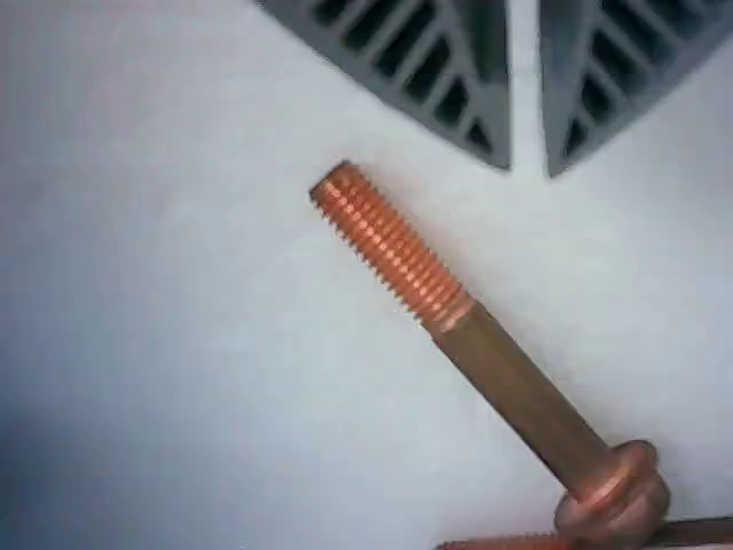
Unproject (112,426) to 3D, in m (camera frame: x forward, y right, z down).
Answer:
(0.177, -0.081, 0.054)

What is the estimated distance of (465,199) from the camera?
209 mm

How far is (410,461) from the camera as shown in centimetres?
18.4

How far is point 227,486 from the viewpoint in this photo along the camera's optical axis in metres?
0.18

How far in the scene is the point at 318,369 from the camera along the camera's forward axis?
0.19 metres

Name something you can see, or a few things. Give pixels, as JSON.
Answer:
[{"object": "copper bolt", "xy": [481, 356]}]

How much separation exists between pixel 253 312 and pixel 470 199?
0.10m

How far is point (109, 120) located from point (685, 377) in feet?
0.80

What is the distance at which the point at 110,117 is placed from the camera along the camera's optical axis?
0.20 meters

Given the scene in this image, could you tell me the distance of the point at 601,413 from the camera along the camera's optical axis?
198 millimetres

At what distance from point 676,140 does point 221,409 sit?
219 millimetres

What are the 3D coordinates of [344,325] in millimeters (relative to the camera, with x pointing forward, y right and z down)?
(192, -4, 21)

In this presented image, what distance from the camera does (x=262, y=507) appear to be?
0.18 meters

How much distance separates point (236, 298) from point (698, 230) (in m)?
0.19

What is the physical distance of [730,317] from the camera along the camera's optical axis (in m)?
0.21
